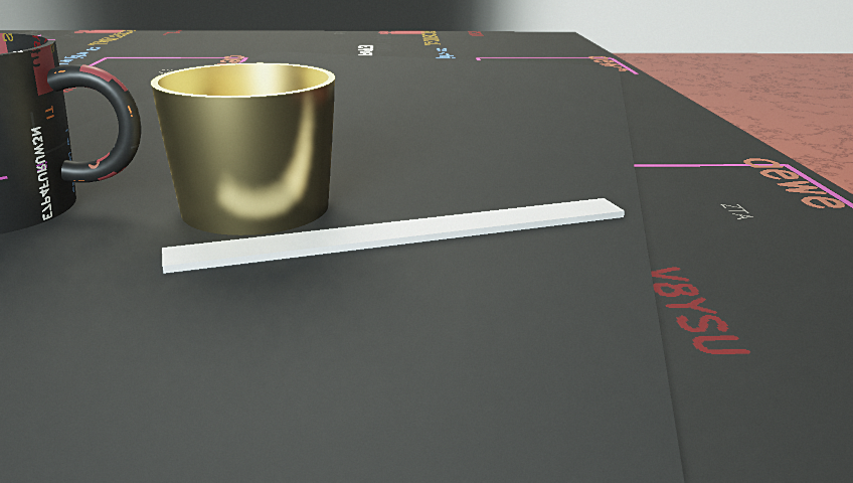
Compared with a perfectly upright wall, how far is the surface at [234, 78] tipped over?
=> 4°
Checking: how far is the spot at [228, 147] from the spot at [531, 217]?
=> 138 mm
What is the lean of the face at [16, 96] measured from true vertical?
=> 1°
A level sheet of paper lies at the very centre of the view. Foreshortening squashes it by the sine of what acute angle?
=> 23°
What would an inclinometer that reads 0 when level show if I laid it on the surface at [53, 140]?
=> 88°
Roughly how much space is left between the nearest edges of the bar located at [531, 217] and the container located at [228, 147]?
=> 10 mm
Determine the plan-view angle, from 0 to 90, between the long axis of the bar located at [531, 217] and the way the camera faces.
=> 71°
